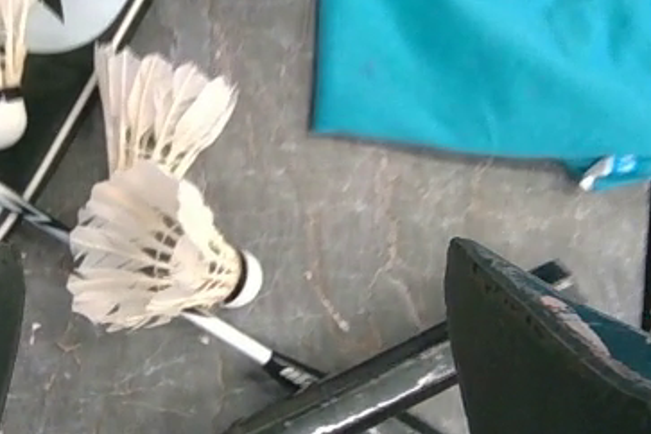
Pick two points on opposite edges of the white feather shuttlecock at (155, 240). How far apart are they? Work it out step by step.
True size ≈ 6.1 cm
Edges: (138, 163), (173, 317)
Apparent size = √((173 − 138)² + (317 − 163)²) = 158 px
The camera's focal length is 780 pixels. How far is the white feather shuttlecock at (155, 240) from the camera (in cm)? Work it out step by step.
Depth = focal length × true size ÷ apparent size = 780 × 6.1 ÷ 158 = 30.1 cm
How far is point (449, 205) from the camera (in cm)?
37.7
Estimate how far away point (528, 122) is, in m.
0.366
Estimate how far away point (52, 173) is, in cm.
34.2
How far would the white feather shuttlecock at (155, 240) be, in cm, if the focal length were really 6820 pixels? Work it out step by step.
Depth = focal length × true size ÷ apparent size = 6820 × 6.1 ÷ 158 = 263.3 cm
